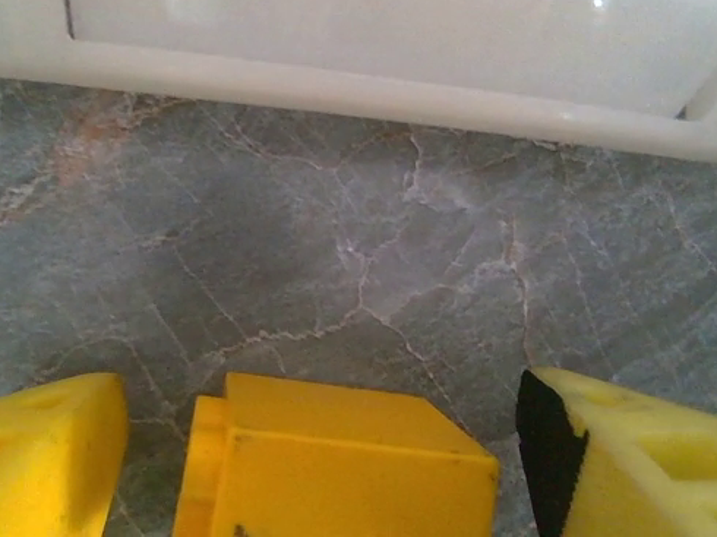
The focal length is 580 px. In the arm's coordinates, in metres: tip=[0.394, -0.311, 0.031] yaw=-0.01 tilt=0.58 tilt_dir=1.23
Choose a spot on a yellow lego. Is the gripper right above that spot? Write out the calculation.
Yellow lego: pixel (338, 464)
Going straight down, the gripper lands at: (316, 400)
Error right in the image ~ 0.000 m
Error up in the image ~ -0.004 m
Image right, in the arm's axes = (cos(yaw), sin(yaw)) = (cos(-0.01), sin(-0.01)) = (1.000, -0.010)
Image up, in the arm's axes = (-sin(yaw), cos(yaw)) = (0.010, 1.000)
Move = error right * image right + error up * image up = 0.000 * (1.000, -0.010) + (-0.004) * (0.010, 1.000) = (0.000, -0.004) m
Goal = tip + move = (0.394, -0.311) + (0.000, -0.004) = (0.394, -0.315) m
Length of the move = sqrt(0.000**2 + (-0.004)**2) = 0.004 m
Lined up (within 0.02 m)? 0.004 < 0.02, so yes
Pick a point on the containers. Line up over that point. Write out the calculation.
Containers: pixel (389, 25)
Going straight down, the gripper lands at: (316, 400)
Error right in the image ~ 0.006 m
Error up in the image ~ 0.053 m
Image right, in the arm's axes = (cos(yaw), sin(yaw)) = (cos(-0.01), sin(-0.01)) = (1.000, -0.010)
Image up, in the arm's axes = (-sin(yaw), cos(yaw)) = (0.010, 1.000)
Move = error right * image right + error up * image up = 0.006 * (1.000, -0.010) + 0.053 * (0.010, 1.000) = (0.007, 0.053) m
Goal = tip + move = (0.394, -0.311) + (0.007, 0.053) = (0.401, -0.258) m
Length of the move = sqrt(0.007**2 + 0.053**2) = 0.053 m
Lined up before the move (within 0.02 m)? 0.053 >= 0.02, so no
